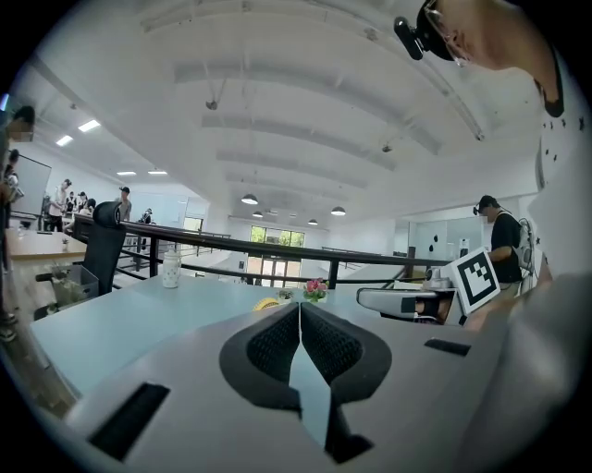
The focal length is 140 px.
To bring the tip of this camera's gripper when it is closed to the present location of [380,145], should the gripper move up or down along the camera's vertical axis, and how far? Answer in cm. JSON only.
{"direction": "up", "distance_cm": 228.7}

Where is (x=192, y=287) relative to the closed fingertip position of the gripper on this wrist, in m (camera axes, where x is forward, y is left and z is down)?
(0.468, 0.525, 0.204)

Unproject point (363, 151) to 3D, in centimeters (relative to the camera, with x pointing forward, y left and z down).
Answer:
(318.3, -175.7, -224.9)

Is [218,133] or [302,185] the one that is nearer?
[218,133]

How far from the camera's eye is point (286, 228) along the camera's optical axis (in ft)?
22.205

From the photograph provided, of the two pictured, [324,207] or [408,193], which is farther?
[324,207]

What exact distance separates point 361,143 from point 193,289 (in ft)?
13.288

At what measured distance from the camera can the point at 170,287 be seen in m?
0.493

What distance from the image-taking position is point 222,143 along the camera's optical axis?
329.6 cm

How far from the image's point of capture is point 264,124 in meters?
2.696

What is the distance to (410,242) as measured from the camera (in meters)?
4.232

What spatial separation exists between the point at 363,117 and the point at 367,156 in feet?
4.177

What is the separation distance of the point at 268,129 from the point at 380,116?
2382mm

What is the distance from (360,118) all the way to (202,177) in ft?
13.822

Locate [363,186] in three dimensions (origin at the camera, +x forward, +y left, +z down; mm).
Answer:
(4809, -2488, -1892)

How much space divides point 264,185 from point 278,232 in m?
2.384

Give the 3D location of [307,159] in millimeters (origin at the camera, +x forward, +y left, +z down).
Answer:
(3928, -323, -2347)

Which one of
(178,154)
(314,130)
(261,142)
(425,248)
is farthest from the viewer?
(425,248)

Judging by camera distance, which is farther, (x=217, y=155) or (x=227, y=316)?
(x=217, y=155)

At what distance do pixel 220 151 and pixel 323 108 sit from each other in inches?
130.42

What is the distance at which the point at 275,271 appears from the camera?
7527mm

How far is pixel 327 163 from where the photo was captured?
400.7cm

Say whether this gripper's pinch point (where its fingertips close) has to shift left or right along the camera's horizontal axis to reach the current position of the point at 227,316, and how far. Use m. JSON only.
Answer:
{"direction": "left", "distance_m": 0.256}

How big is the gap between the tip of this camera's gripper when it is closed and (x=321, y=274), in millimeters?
7439

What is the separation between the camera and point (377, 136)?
249.4cm

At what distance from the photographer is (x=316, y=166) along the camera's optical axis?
14.035 feet

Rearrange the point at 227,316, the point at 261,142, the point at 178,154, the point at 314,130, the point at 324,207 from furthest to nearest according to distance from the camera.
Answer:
the point at 324,207
the point at 261,142
the point at 314,130
the point at 178,154
the point at 227,316
